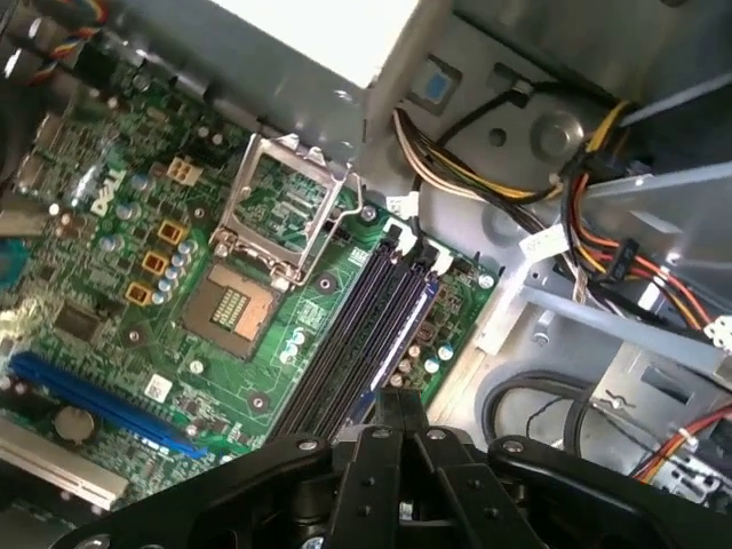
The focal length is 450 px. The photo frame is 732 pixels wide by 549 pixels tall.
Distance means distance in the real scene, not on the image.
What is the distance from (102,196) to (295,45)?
18.6cm

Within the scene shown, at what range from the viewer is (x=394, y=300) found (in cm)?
23.6

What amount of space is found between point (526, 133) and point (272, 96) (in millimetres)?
150

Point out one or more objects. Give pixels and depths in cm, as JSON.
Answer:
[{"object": "green motherboard", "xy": [126, 275], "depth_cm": 23.7}, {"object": "open processor socket", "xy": [228, 305], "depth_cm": 24.0}]

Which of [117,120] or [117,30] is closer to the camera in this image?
[117,30]

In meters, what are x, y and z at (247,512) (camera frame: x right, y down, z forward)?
(-0.025, 0.049, 0.094)

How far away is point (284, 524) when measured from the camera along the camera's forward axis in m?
0.106

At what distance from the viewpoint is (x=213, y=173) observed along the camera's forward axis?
232 millimetres

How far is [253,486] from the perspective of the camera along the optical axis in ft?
0.310

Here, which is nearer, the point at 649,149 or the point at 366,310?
the point at 649,149

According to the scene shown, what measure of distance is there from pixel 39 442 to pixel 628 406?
0.301 metres

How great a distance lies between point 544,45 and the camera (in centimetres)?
22.3

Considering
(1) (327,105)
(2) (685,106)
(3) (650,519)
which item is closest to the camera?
(3) (650,519)

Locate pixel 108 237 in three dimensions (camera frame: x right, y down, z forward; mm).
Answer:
(-131, -22, 227)

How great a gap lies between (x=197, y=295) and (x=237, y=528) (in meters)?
0.163

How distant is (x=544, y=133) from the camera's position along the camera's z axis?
24.5 centimetres

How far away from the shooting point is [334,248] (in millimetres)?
238

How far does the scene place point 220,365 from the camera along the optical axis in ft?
0.800
